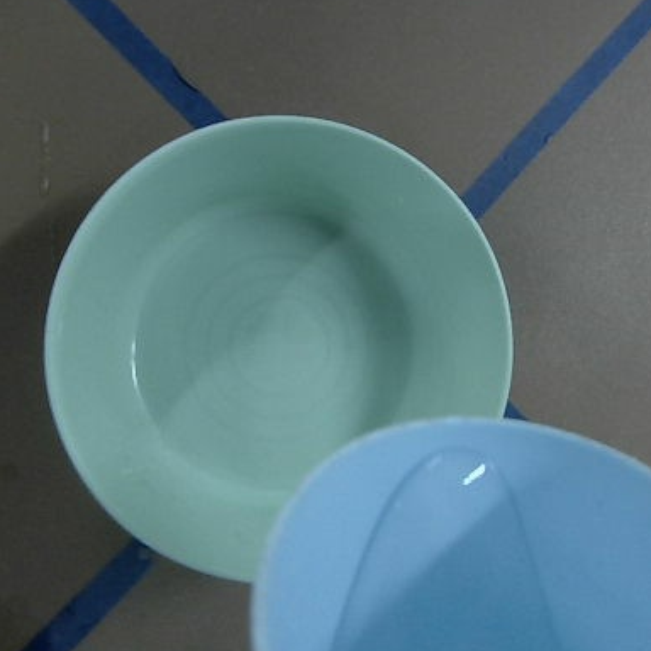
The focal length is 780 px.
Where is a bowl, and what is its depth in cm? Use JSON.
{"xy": [280, 292], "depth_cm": 24.1}
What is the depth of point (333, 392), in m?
0.241
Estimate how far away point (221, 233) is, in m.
0.235
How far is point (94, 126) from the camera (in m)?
0.236
